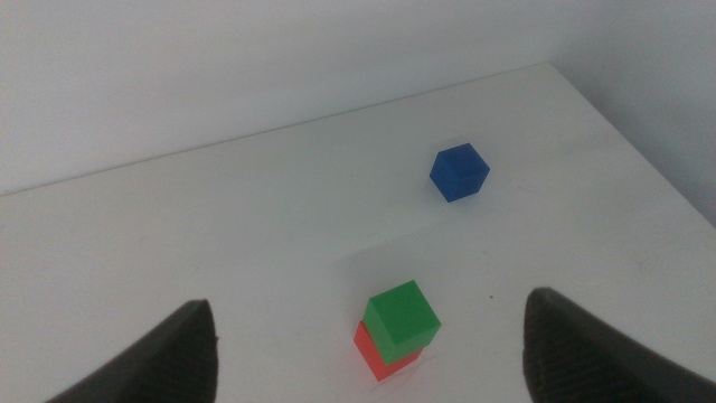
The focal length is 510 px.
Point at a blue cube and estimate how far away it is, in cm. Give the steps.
Location: (459, 172)
Edges: (438, 187), (480, 156)
Size in the image = sqrt((480 - 438)^2 + (187 - 156)^2) = 52 px
True size: about 7.0 cm
Depth = focal length * true size / size in the image = 510 * 7.0 / 52 = 68.7 cm
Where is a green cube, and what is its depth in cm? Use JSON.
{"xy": [402, 314], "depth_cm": 46.2}
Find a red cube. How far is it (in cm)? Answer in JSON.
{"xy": [375, 353], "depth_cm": 50.4}
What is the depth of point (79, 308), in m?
0.552
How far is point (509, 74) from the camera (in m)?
0.904
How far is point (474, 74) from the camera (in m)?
0.828
